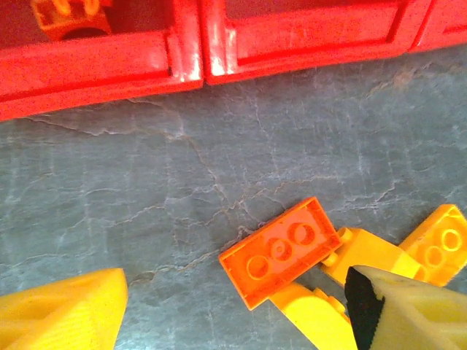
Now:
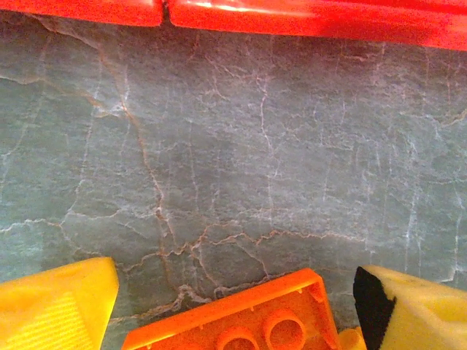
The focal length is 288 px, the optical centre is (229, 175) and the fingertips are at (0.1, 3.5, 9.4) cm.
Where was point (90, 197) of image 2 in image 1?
[176, 187]
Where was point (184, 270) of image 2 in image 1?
[238, 217]
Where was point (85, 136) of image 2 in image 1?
[165, 154]
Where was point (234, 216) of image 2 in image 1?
[258, 180]
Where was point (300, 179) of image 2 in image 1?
[289, 150]
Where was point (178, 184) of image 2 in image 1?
[222, 169]
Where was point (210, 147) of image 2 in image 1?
[235, 144]
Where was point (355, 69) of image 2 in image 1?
[303, 82]
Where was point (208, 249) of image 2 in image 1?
[249, 202]
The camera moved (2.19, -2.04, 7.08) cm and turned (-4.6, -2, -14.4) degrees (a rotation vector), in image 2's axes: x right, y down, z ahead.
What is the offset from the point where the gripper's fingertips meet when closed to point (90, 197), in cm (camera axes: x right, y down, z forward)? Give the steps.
Same point in image 1: (176, 187)
Lens distortion: small
Corrected for the turn = (176, 187) rotated by (4.6, 2, 14.4) degrees = (188, 152)
Shift in x = 188 - 90 = 98 px
Pixels from centre = 188 - 229 = -41 px
Depth = (focal length * move right - pixels from centre * move ahead) / shift = (288 * 2.19 - (-41) * 7.08) / 98 = (630.72 - (-290.28)) / 98 = 921 / 98 = 9.4 cm
Right of the camera = (x - centre x) * depth / focal length = (90 - 229) * 9.4 / 288 = -4.5 cm
Down from the camera = (y - centre y) * depth / focal length = (197 - 175) * 9.4 / 288 = 0.7 cm
From the fingertips = (right, down, depth) - fingertips = (-4.5, 0.7, 9.4) - (0.1, 3.5, 9.4) = (-4.6, -2.8, 0.0) cm
Between the fingers? no
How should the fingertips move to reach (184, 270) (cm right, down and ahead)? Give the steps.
Same point in image 1: (238, 217)
Lens distortion: small
Corrected for the turn = (238, 217) rotated by (4.6, 2, 14.4) degrees = (240, 196)
Shift in y = 196 - 270 = -74 px
Pixels from centre = 196 - 175 = 21 px
Depth = (focal length * move down - pixels from centre * move ahead) / shift = (288 * (-2.04) - 21 * 7.08) / (-74) = (-587.52 - 148.68) / (-74) = -736.2 / (-74) = 9.9 cm
Right of the camera = (x - centre x) * depth / focal length = (184 - 229) * 9.9 / 288 = -1.5 cm
Down from the camera = (y - centre y) * depth / focal length = (270 - 175) * 9.9 / 288 = 3.3 cm
From the fingertips = (right, down, depth) - fingertips = (-1.5, 3.3, 9.9) - (0.1, 3.5, 9.4) = (-1.6, -0.2, 0.5) cm
Between the fingers? maybe
